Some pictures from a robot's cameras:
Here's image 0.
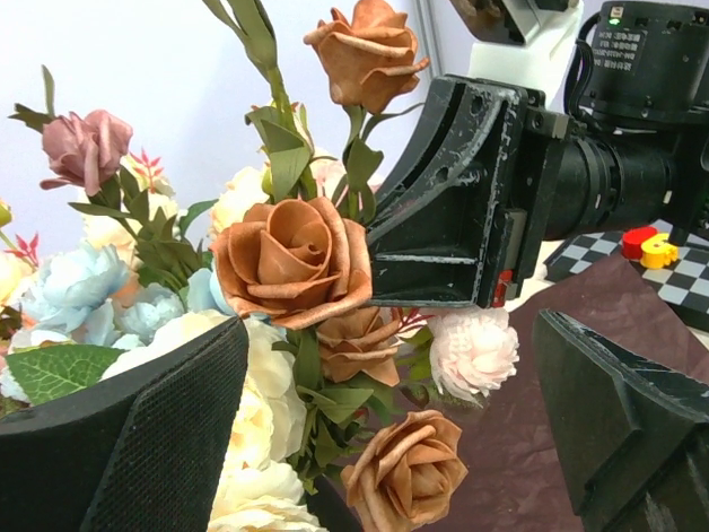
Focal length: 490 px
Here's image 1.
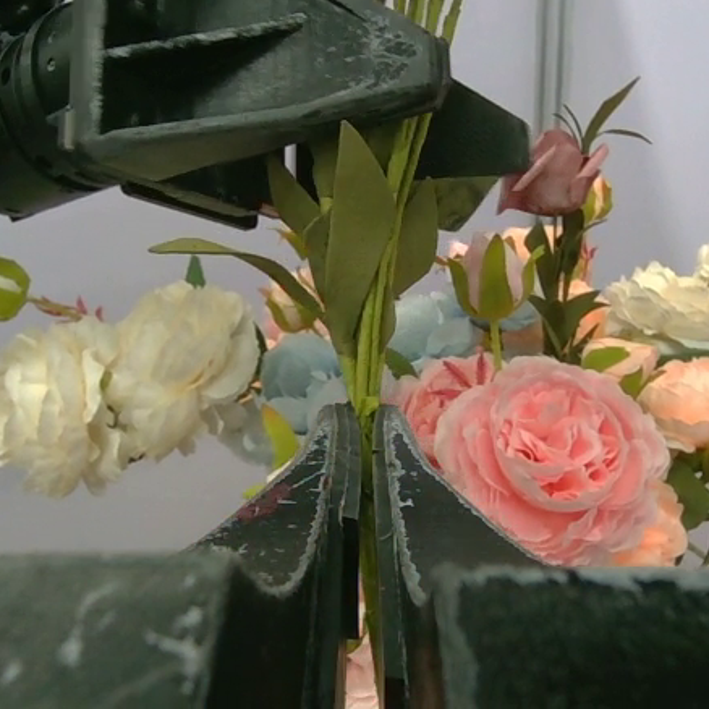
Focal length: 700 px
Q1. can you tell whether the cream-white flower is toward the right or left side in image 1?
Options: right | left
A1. left

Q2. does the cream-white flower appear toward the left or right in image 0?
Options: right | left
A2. right

